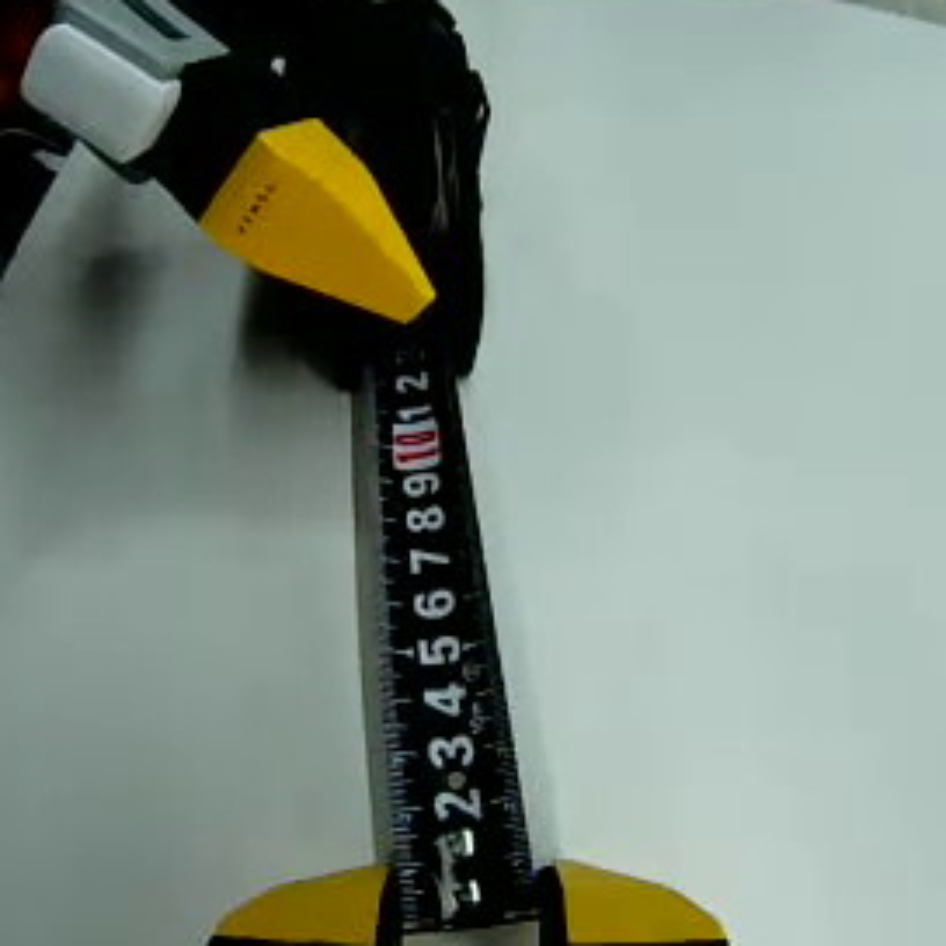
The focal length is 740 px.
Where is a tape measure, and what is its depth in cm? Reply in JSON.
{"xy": [457, 836], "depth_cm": 11.0}
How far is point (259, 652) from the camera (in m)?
0.151
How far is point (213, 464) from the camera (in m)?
0.178
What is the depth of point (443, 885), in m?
0.104
